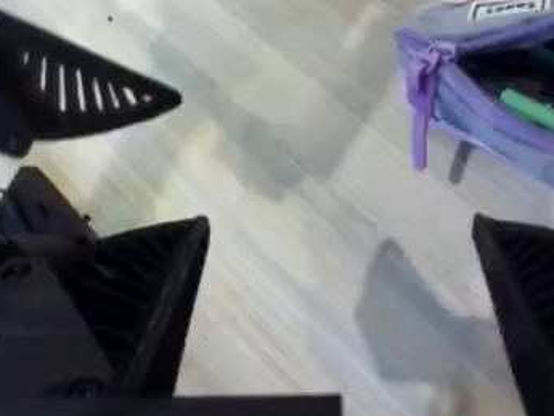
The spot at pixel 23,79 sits 9.1 inches from the camera.
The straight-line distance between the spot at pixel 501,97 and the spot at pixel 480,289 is 4.4 inches.
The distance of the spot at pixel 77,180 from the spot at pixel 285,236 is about 7.6 inches.
